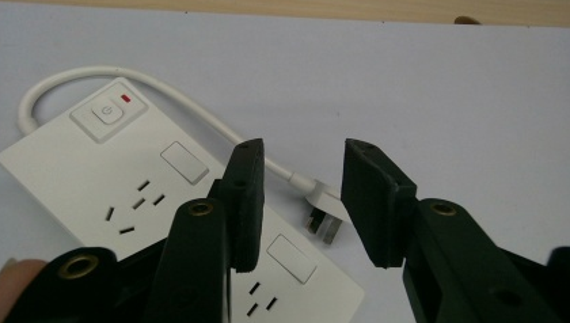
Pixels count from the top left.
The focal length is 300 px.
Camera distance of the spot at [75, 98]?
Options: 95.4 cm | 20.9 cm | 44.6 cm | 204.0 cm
20.9 cm
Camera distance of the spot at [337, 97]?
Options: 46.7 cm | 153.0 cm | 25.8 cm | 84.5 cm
25.8 cm
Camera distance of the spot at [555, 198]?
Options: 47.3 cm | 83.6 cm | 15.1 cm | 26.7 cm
26.7 cm
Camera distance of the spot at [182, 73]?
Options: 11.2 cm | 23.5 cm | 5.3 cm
23.5 cm
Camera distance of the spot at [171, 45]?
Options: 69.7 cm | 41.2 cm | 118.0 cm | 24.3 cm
24.3 cm
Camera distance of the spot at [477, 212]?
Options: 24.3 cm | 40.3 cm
24.3 cm
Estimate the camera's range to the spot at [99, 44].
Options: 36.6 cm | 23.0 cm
23.0 cm
